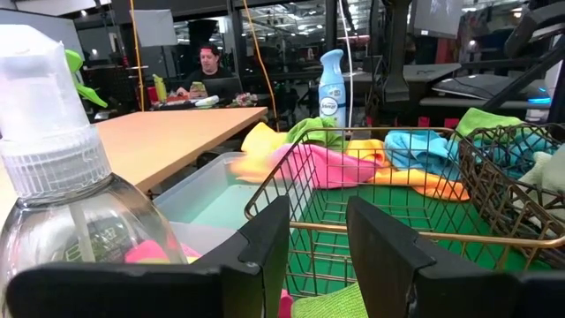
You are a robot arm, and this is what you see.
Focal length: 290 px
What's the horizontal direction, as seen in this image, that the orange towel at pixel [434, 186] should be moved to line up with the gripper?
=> Left
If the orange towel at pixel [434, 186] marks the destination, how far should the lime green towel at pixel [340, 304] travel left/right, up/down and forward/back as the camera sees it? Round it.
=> 21 centimetres to the right, 6 centimetres up, 27 centimetres forward
